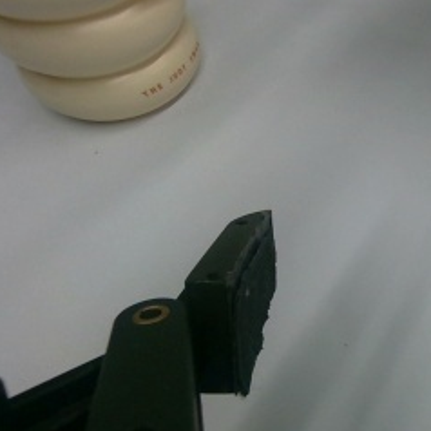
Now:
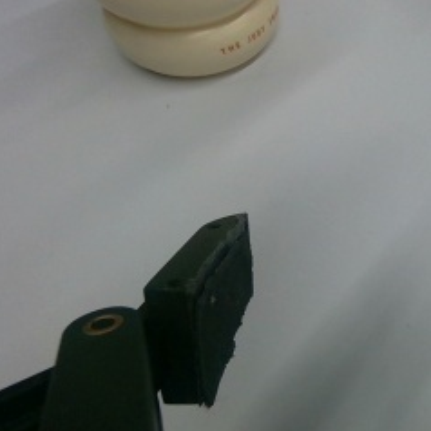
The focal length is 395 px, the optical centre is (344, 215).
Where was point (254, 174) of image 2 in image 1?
[189, 210]
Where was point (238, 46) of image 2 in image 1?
[160, 87]
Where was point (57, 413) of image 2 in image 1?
on the gripper
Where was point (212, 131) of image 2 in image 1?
[145, 171]
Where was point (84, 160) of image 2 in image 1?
[17, 214]
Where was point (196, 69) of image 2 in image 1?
[122, 113]
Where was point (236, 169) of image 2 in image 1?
[171, 206]
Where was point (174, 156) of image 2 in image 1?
[109, 200]
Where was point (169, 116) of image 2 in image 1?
[100, 161]
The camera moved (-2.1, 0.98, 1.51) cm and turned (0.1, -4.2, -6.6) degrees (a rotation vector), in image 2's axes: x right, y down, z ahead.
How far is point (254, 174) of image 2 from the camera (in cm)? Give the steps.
Same point in image 1: (189, 210)
Lens distortion: small
Without the rotation = (189, 210) rotated by (-0.1, 4.2, 6.6) degrees = (223, 195)
Disparity in x = 223 - 254 = -31 px
Pixels from centre = 223 - 344 = -121 px
Depth = (focal length * move right - pixels from centre * move ahead) / disparity = (395 * (-2.1) - (-121) * 1.51) / (-31) = (-829.5 - (-182.71)) / (-31) = -646.79 / (-31) = 20.9 cm
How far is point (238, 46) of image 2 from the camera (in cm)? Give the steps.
Same point in image 1: (160, 87)
Lens distortion: small
Without the rotation = (160, 87) rotated by (-0.1, 4.2, 6.6) degrees = (209, 73)
Disparity in x = 209 - 238 = -29 px
Pixels from centre = 209 - 344 = -135 px
Depth = (focal length * move right - pixels from centre * move ahead) / disparity = (395 * (-2.1) - (-135) * 1.51) / (-29) = (-829.5 - (-203.85)) / (-29) = -625.65 / (-29) = 21.6 cm
